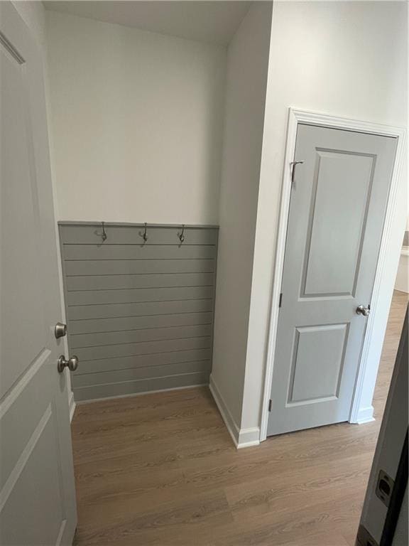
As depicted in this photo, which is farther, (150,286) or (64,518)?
(150,286)

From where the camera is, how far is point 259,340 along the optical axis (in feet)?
5.83

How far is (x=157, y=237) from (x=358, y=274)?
4.79 feet

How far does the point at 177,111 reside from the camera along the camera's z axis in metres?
2.01

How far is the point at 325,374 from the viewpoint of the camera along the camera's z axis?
2.00 metres

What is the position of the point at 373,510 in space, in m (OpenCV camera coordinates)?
(0.36, 0.51, 0.60)

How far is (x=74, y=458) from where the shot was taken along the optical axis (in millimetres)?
1766

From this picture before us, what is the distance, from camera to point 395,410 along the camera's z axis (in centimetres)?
55

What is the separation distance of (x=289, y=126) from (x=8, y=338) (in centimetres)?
158

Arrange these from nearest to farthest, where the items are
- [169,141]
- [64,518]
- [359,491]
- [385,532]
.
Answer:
[385,532]
[64,518]
[359,491]
[169,141]

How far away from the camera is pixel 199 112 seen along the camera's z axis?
205 centimetres

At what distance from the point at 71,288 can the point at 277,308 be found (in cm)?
149

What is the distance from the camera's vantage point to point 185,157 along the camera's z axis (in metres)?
2.10

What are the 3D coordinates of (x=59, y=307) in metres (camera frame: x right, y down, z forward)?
(-0.60, 0.14, 1.15)

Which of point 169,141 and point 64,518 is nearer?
point 64,518

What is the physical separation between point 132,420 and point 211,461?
0.68 m

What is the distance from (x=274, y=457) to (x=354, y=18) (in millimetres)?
2629

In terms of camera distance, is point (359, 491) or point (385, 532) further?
point (359, 491)

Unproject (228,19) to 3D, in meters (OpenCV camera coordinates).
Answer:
(0.15, -1.58, 1.73)

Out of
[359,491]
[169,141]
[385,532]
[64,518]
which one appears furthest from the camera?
[169,141]

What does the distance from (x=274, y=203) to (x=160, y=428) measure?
5.76ft

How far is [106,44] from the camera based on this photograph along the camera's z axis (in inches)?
71.6

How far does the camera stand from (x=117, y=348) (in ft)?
7.43
